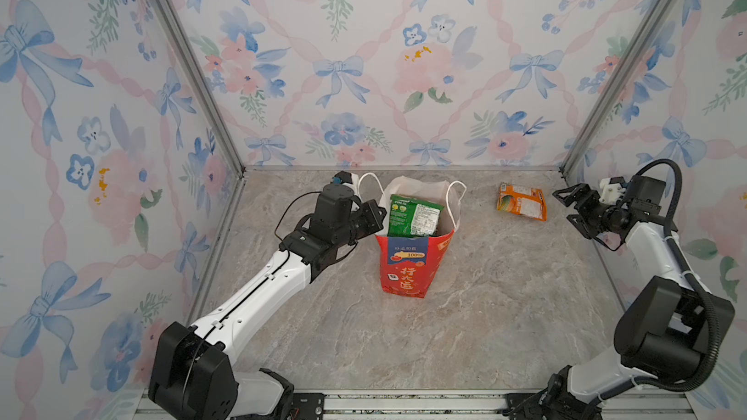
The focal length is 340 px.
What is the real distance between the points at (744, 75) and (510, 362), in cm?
75.2
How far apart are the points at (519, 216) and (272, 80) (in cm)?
86.7
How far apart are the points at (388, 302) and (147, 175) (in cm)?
65.4
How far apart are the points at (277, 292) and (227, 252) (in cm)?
61.1
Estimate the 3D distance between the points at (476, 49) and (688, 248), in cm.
69.9
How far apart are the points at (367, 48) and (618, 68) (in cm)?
70.4
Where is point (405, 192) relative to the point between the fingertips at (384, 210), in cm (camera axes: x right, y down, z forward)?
5.3, -4.3, 7.9
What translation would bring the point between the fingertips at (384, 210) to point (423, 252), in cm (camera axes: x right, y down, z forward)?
8.8, 9.5, -2.8
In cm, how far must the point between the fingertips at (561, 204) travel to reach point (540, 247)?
19.3
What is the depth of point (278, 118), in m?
1.115
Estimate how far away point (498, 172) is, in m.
1.226
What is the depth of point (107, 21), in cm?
67.2
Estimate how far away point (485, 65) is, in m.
0.980
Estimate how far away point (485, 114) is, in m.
1.113
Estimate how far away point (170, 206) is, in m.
0.886
